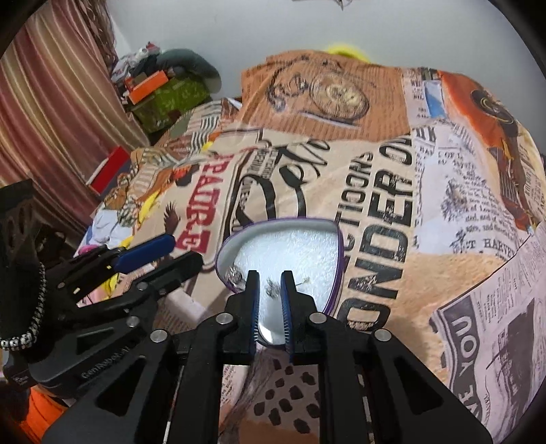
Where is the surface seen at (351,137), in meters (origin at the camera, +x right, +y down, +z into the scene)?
(0.153, -0.159, 0.334)

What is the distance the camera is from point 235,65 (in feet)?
3.74

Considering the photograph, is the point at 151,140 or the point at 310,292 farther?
the point at 151,140

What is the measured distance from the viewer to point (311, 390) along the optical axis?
3.79 inches

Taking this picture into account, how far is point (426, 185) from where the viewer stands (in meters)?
0.17

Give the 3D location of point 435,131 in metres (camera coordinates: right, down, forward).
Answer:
(0.236, -0.131, 0.199)

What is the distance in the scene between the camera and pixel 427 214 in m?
0.15

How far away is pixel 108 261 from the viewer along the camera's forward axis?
0.430 ft

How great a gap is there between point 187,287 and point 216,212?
0.09m

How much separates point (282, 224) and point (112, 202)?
0.79m

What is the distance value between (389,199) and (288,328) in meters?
0.15

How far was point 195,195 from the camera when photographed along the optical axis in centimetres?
23.9

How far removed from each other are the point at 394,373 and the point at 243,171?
23.3 centimetres

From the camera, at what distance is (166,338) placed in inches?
2.50

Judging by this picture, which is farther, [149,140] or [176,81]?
[149,140]

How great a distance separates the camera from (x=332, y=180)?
198 mm

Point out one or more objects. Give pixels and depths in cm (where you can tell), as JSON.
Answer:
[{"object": "heart-shaped purple jewelry box", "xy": [280, 253], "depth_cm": 16.1}, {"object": "silver ring", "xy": [234, 274]}]

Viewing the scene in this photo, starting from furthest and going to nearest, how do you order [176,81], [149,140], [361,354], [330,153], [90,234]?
1. [149,140]
2. [176,81]
3. [90,234]
4. [330,153]
5. [361,354]
